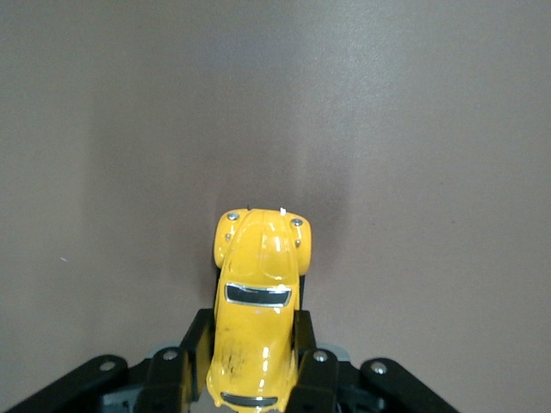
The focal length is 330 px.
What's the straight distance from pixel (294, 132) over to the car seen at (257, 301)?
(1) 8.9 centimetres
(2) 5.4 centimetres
(1) 8.9 centimetres
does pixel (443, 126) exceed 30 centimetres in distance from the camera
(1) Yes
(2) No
(2) No
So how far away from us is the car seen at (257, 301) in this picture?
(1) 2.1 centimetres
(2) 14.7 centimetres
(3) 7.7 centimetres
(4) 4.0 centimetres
(2) 14.7 centimetres
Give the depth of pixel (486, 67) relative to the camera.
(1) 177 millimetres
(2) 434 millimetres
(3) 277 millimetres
(1) 177 millimetres
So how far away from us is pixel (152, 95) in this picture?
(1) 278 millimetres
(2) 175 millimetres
(2) 175 millimetres
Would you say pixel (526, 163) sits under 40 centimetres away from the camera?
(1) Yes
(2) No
(1) Yes
